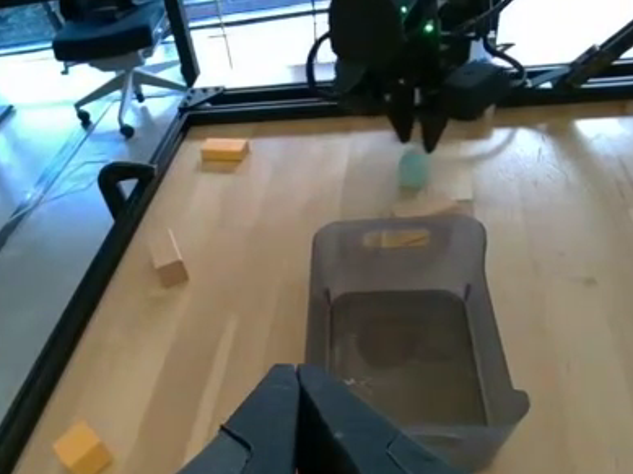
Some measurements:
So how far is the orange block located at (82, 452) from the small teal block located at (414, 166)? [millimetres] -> Straight line: 479 mm.
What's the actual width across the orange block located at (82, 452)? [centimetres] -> 4.1 cm, roughly.
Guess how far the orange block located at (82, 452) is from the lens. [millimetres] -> 416 mm, roughly.
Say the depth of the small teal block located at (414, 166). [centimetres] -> 62.6 cm or so.
